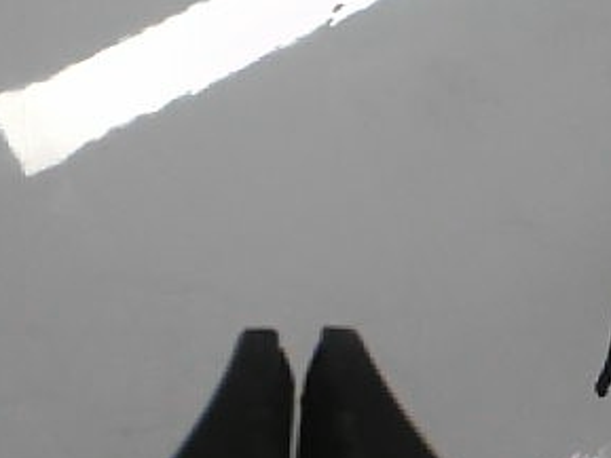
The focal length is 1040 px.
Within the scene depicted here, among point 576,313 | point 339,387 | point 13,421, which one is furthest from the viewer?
point 576,313

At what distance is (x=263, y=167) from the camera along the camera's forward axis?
0.297 metres

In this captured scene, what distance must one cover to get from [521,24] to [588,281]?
83 mm

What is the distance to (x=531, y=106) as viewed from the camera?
0.314 metres

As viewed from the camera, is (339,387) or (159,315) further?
(159,315)

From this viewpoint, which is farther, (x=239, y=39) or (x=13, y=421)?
(x=239, y=39)

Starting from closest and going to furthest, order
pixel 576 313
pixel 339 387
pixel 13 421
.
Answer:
pixel 339 387 → pixel 13 421 → pixel 576 313

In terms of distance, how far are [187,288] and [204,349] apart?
1.7 cm

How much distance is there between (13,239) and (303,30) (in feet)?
0.344

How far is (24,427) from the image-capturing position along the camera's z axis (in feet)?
0.877

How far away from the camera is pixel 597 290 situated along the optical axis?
0.978ft

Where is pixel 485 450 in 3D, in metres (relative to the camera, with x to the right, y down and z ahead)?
(0.047, 0.057, 0.280)

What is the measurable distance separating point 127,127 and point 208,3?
48 mm

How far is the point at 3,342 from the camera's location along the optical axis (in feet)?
0.896

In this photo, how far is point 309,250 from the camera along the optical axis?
0.292 metres

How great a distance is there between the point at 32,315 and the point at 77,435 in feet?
0.108

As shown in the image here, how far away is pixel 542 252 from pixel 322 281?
64 mm

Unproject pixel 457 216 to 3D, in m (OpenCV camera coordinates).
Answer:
(0.044, -0.004, 0.300)

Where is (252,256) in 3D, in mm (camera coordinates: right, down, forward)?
(-15, 7, 289)

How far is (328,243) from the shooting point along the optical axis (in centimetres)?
29.3

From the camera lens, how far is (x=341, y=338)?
0.112 meters

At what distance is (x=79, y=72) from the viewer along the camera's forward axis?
0.981 ft
